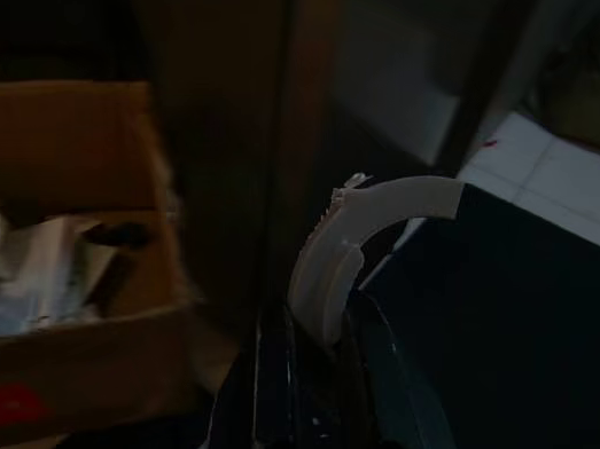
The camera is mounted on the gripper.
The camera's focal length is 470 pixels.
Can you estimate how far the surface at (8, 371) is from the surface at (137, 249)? around 10.6 inches
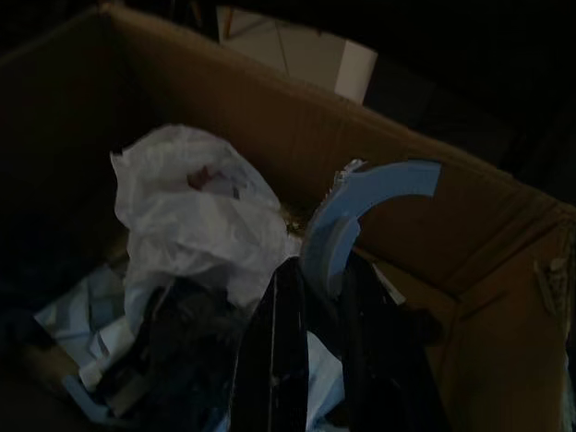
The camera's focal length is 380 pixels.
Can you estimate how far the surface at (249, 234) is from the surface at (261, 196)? around 2.9 inches
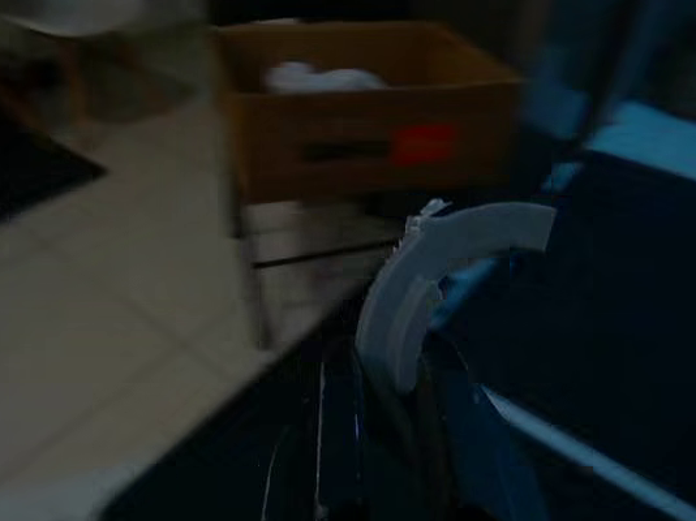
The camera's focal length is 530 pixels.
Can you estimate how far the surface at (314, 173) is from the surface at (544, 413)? around 24.0 inches
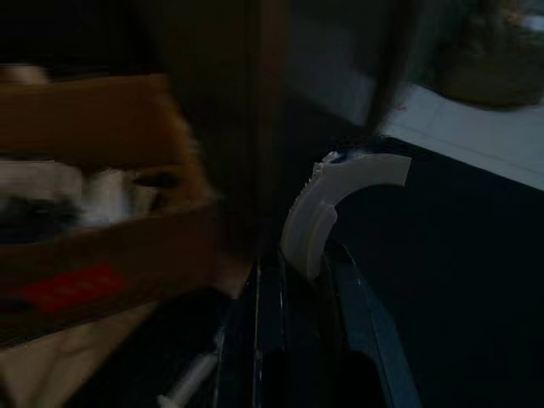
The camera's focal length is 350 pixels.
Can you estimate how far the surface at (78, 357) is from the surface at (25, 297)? around 21.0 inches
